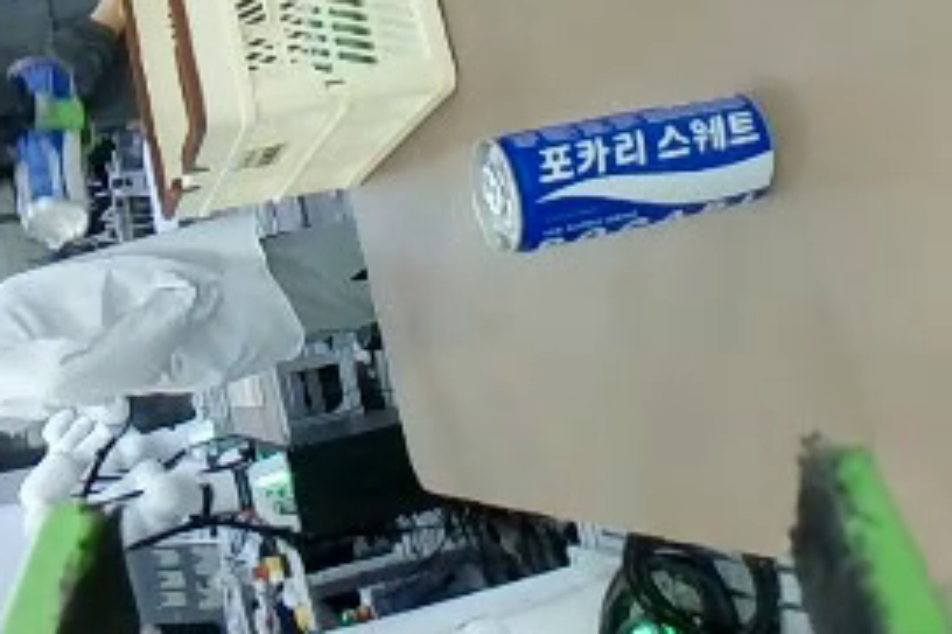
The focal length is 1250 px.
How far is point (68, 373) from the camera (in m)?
1.946
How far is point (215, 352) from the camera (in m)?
2.125
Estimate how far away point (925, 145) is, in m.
0.469
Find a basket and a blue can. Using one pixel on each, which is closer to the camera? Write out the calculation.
Basket: at (288, 40), depth: about 91.8 cm
Blue can: at (614, 173), depth: about 54.6 cm
Comparison: 54.6 < 91.8
Answer: blue can
